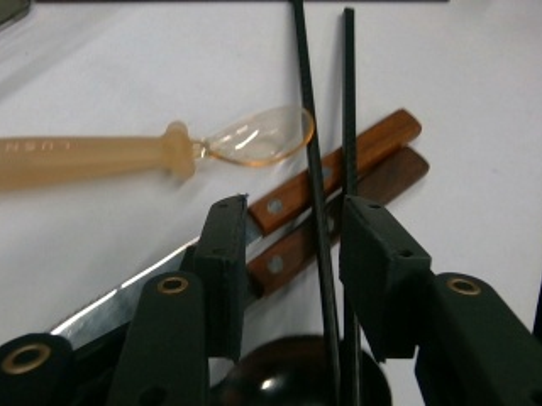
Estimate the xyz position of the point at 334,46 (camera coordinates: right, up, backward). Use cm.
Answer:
(3.6, 8.8, -20.8)

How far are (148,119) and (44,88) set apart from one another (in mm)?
46

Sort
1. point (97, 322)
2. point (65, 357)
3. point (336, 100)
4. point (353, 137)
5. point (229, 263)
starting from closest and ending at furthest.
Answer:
point (65, 357)
point (229, 263)
point (97, 322)
point (353, 137)
point (336, 100)

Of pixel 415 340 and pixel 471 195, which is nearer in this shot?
pixel 415 340

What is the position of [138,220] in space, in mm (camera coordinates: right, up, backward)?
(-50, -7, -137)

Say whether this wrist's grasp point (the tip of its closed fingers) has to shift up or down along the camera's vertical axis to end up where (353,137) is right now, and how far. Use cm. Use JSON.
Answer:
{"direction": "up", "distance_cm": 3.7}

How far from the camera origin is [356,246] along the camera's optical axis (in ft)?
0.290

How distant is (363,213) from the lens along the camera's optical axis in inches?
3.51

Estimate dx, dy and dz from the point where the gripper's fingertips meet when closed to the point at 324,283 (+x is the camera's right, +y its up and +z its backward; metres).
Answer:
(0.011, -0.019, -0.010)

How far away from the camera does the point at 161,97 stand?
0.546 ft

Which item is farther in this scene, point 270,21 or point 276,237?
point 270,21

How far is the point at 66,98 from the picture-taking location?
156mm

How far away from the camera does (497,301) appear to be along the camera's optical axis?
0.065 m

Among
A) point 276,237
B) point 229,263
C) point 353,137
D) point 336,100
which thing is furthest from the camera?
point 336,100

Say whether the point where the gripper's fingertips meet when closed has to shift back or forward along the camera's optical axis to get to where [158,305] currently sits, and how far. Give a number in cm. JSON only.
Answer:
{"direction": "back", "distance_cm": 5.1}

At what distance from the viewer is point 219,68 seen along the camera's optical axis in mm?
182

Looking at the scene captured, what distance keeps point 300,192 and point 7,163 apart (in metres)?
0.103

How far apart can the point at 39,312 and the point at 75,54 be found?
0.118m

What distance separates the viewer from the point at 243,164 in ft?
0.508

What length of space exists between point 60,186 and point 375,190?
12.4cm

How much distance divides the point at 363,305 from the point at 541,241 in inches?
5.42

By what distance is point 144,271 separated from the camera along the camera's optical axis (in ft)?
0.418

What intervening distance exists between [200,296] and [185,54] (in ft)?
0.491

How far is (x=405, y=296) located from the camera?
73 mm

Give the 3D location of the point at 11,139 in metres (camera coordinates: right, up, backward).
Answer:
(-0.088, 0.022, -0.122)

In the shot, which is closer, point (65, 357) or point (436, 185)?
point (65, 357)

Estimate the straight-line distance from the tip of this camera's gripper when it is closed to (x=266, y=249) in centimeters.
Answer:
2.2
